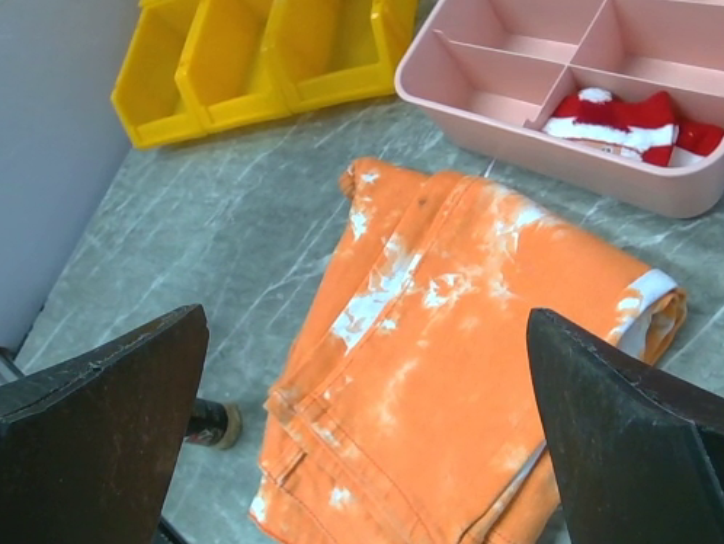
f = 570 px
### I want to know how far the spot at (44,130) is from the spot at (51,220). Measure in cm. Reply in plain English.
My estimate is 11.7 centimeters.

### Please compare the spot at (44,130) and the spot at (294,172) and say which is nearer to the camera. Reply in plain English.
The closer one is the spot at (294,172).

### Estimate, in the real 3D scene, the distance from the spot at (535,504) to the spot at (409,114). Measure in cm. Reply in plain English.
Approximately 34.3 centimeters.

